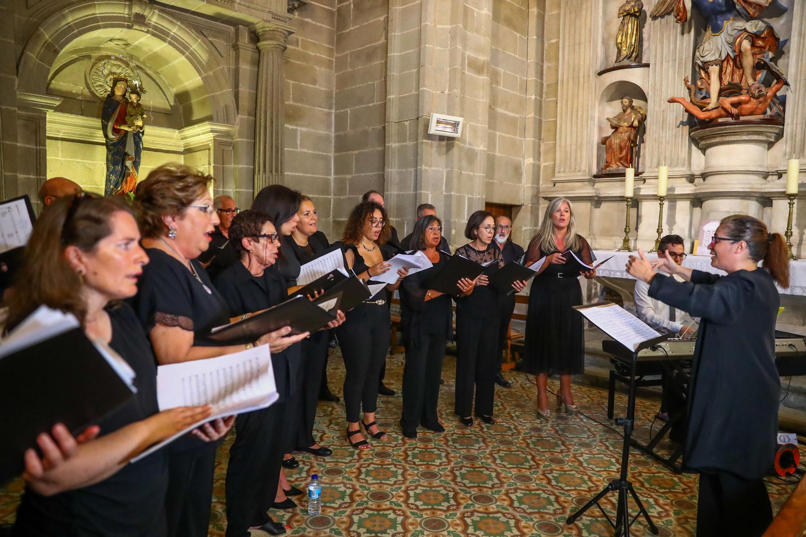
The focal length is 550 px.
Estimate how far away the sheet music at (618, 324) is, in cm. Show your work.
Opposite edges: (575, 307), (636, 350)
Physical span: about 33.8 cm
Span in pixels = sqrt((636 - 575)^2 + (350 - 307)^2) = 75 px
Distance from the camera = focal length * physical span / span in pixels = 550 * 33.8 / 75 = 247.9 cm
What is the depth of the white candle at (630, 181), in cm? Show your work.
Opposite edges: (630, 167), (628, 198)
Physical span: about 37.0 cm
Span in pixels = sqrt((630 - 628)^2 + (198 - 167)^2) = 31 px
Distance from the camera = focal length * physical span / span in pixels = 550 * 37.0 / 31 = 656.5 cm
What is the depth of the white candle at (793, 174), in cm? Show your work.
Opposite edges: (793, 158), (791, 194)
Physical span: about 34.2 cm
Span in pixels = sqrt((793 - 791)^2 + (194 - 158)^2) = 36 px
Distance from the camera = focal length * physical span / span in pixels = 550 * 34.2 / 36 = 522.5 cm
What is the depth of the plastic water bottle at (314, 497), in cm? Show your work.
Opposite edges: (314, 473), (314, 515)
Physical span: about 21.8 cm
Span in pixels = 515 - 473 = 42 px
Distance from the camera = focal length * physical span / span in pixels = 550 * 21.8 / 42 = 285.5 cm
